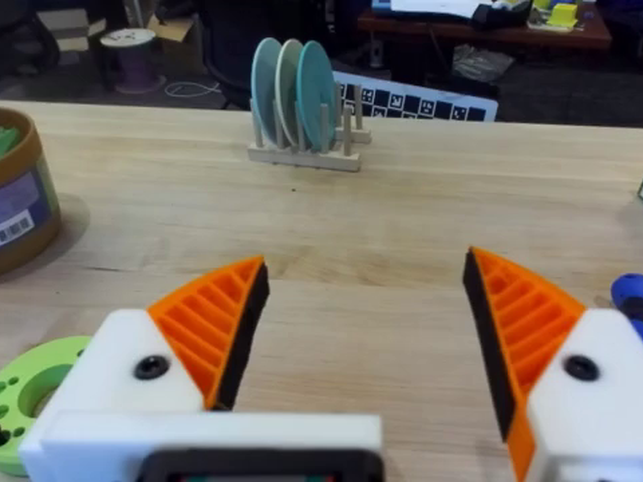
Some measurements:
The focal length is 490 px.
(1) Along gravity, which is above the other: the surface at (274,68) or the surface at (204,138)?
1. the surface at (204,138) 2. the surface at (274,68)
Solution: 2
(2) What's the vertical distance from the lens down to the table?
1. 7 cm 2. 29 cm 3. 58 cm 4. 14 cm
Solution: 2
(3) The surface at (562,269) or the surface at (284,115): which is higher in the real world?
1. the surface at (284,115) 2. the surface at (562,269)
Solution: 1
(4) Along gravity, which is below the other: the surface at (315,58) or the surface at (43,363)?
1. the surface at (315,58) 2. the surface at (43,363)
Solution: 2
